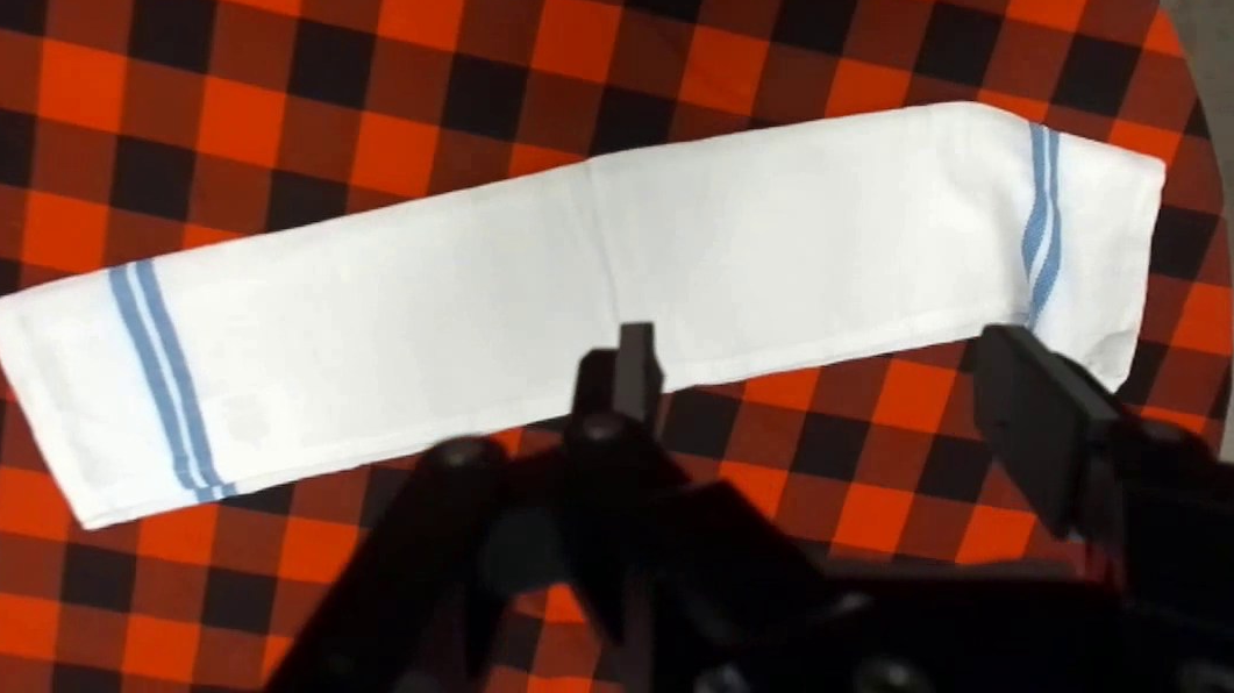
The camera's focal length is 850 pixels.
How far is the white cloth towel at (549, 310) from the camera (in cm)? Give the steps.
Real span ≈ 63.6 cm
Opposite edges: (12, 385), (1151, 228)
Span in pixels = √((1151 - 12)² + (385 - 228)²) = 1150 px
Depth = focal length × real span / span in pixels = 850 × 63.6 / 1150 = 47.0 cm
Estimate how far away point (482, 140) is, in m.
0.460
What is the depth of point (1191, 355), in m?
0.517
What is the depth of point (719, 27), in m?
0.456
